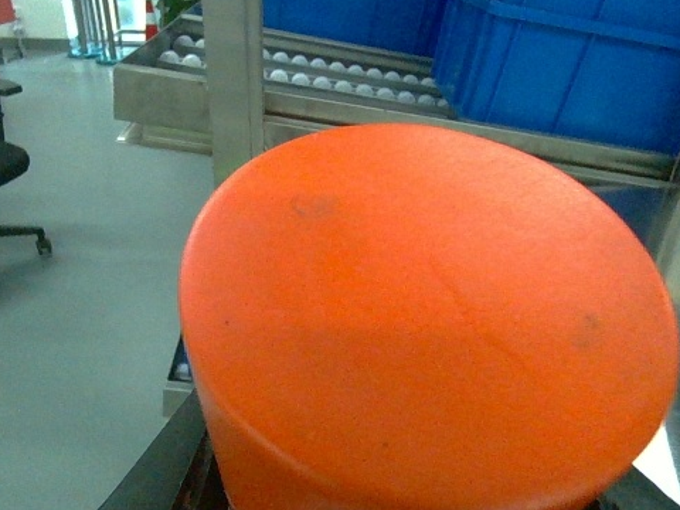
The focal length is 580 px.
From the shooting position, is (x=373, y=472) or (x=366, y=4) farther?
(x=366, y=4)

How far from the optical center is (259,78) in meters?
0.683

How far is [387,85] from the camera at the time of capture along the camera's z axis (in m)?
1.036

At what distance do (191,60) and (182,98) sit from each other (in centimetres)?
22.2

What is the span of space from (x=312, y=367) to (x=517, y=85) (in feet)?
2.696

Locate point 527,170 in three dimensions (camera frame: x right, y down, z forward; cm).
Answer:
(2.4, -1.1, 7.3)

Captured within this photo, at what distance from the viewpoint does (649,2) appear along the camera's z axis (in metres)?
0.750

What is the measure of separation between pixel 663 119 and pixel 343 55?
1.924ft

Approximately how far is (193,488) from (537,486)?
4.3 cm

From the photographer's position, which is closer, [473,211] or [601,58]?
[473,211]

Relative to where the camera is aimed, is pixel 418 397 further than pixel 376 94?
No

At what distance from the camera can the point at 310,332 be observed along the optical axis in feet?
0.201

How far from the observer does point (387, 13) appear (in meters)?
1.183

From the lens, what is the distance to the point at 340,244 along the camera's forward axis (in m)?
0.066

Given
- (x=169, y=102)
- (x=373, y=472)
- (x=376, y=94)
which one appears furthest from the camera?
(x=376, y=94)

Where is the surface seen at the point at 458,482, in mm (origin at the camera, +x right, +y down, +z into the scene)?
(11, 22, 54)

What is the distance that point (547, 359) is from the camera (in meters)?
0.061

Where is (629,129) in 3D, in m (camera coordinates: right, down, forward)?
(0.416, -0.181, 0.833)

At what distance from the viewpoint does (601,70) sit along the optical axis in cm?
79.0

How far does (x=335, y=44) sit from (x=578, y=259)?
1.160m

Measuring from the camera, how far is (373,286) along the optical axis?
0.064 meters

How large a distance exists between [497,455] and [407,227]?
2.7 centimetres

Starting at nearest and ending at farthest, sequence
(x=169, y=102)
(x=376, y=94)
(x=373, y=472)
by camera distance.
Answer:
1. (x=373, y=472)
2. (x=169, y=102)
3. (x=376, y=94)
